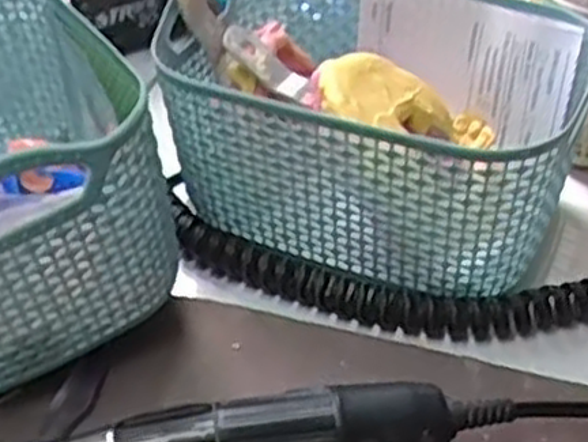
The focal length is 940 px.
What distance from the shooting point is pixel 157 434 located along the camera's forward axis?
0.290m

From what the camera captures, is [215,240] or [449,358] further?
[215,240]

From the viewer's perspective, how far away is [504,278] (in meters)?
0.354

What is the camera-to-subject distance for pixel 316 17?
0.439 m

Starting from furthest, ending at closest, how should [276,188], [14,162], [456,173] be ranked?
[276,188] → [456,173] → [14,162]

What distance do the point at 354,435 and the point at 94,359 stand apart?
10.5 centimetres

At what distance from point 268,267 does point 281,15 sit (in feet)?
0.438

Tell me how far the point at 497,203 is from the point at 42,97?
22.4 centimetres

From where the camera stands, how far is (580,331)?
36.1 centimetres

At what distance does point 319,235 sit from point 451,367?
0.241ft

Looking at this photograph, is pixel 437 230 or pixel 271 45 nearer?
pixel 437 230

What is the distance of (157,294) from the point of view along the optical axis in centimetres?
34.0

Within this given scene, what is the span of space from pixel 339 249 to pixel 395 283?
2.6 centimetres

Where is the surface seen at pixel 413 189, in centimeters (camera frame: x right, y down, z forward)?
(4.2, -1.1, 33.2)

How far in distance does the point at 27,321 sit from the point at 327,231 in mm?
119

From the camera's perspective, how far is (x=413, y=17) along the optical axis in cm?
42.3

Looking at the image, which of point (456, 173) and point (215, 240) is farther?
point (215, 240)

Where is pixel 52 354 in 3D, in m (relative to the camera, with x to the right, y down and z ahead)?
(-0.083, 0.046, 0.322)

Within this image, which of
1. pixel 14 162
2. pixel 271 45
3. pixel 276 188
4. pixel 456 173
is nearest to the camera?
pixel 14 162

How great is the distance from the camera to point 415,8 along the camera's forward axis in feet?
1.377

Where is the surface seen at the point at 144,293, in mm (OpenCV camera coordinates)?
(-53, 26, 333)

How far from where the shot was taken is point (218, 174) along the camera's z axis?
0.376m

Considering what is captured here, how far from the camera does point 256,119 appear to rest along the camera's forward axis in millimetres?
345
